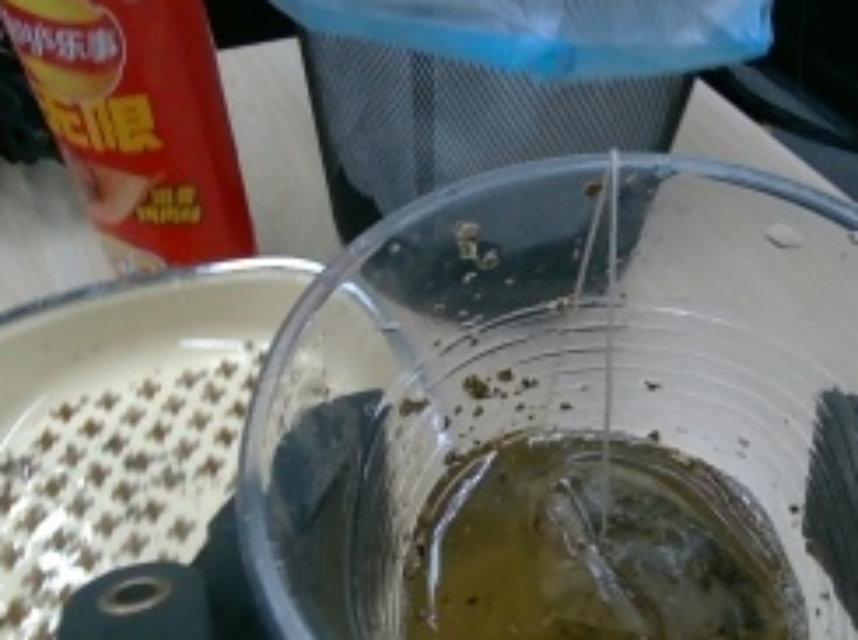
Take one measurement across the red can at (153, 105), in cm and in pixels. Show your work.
True size ≈ 6.5 cm
Edges: (52, 129), (219, 90)
Size in the image = √((219 − 52)² + (129 − 90)²) = 171 px
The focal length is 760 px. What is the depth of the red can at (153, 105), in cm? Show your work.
Distance = focal length × true size / size in the image = 760 × 6.5 / 171 = 28.9 cm
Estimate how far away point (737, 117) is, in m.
0.55
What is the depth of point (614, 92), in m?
0.34
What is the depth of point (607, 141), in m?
0.36
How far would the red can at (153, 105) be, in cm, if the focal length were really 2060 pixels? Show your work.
Distance = focal length × true size / size in the image = 2060 × 6.5 / 171 = 78.3 cm
